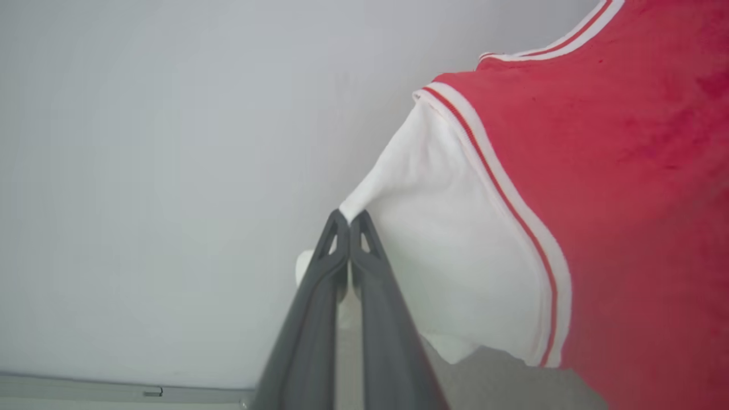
direct distance the spot at pixel [285, 44]–the spot at pixel [147, 97] (millimeters) ... 163
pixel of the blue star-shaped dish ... No blue star-shaped dish in view.
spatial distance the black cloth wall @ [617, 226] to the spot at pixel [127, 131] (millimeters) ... Not found.
3D dist the spot at pixel [114, 129] to the pale wall @ [142, 142] (millimeters) ... 30
